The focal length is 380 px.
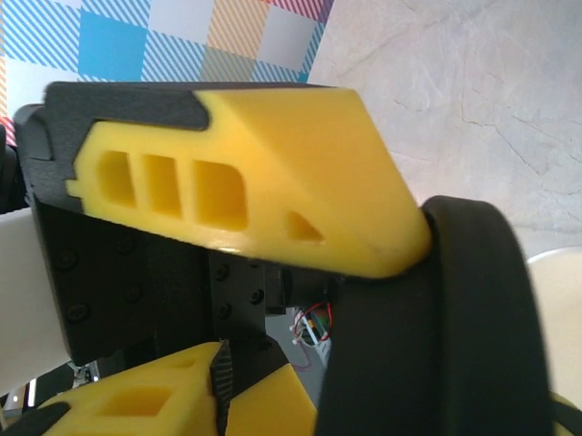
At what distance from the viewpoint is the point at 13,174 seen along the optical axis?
5.99 inches

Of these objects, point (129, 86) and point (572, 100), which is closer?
point (129, 86)

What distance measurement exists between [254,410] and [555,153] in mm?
283

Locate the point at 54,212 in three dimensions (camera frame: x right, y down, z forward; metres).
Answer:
(-0.058, -0.001, 0.092)

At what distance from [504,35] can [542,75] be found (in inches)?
2.23

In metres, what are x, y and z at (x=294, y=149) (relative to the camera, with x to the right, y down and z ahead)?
(0.000, -0.010, 0.055)

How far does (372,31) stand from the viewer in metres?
0.483

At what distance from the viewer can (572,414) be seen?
0.058 meters

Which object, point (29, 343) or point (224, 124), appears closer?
point (224, 124)

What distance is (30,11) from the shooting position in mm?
494

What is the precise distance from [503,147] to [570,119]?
0.052 meters

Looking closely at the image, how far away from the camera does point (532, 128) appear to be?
0.294 meters

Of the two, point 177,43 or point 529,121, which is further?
point 177,43

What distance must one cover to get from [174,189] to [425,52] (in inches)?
16.01

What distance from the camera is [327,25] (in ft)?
1.907

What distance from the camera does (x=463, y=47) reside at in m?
0.357

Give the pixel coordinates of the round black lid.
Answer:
(460, 332)

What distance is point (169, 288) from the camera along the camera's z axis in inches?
4.77
